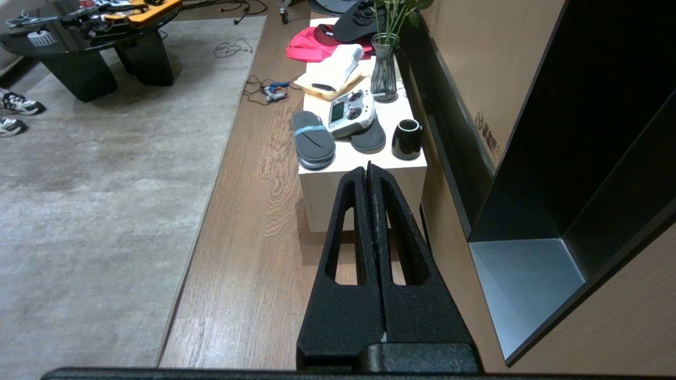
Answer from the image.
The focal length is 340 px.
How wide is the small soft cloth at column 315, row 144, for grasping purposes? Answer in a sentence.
The breadth of the small soft cloth at column 315, row 144 is about 113 mm.
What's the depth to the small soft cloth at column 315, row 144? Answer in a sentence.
In this image, the depth of the small soft cloth at column 315, row 144 is roughly 1034 mm.
